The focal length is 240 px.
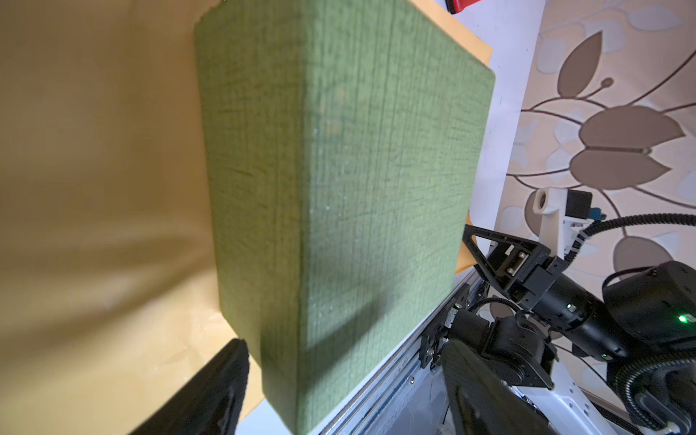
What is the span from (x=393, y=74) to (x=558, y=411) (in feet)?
1.655

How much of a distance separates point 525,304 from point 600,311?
0.085 meters

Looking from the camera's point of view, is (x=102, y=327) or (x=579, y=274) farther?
(x=579, y=274)

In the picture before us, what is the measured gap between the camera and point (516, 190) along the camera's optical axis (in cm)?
61.1

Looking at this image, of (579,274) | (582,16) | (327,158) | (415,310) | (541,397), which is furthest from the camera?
(579,274)

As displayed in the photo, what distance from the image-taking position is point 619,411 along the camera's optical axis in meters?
0.555

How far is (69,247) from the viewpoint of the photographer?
0.083 metres

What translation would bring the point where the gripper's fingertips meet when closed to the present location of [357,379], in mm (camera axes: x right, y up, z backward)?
(5, -12, -5)

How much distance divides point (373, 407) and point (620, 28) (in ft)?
2.457

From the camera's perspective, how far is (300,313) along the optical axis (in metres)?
0.069

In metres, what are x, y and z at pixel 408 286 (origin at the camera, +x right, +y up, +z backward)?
(0.029, -0.031, -0.115)

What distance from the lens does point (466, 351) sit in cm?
8.4

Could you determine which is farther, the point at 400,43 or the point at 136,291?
the point at 136,291

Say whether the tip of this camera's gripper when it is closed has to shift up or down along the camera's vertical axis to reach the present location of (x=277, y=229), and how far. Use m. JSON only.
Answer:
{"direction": "up", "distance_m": 0.047}

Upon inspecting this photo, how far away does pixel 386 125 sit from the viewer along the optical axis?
0.243 feet

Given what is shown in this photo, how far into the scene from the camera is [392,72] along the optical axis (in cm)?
7.0

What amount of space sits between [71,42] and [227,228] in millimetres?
70

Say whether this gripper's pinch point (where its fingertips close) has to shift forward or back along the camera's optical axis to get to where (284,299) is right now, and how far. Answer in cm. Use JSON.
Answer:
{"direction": "back", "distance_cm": 2.1}

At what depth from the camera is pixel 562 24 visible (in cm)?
50.3

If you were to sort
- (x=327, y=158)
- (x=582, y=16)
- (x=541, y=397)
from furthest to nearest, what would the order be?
(x=582, y=16)
(x=541, y=397)
(x=327, y=158)

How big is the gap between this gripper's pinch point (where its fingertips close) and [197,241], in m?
0.081

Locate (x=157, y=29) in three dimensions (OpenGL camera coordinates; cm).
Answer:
(-6.8, 6.3, -8.7)

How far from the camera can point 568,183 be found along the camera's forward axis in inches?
21.39

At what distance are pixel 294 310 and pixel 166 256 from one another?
0.237 feet

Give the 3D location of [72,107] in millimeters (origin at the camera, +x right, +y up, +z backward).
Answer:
(-87, 32, -77)

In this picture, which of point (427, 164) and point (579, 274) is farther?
point (579, 274)
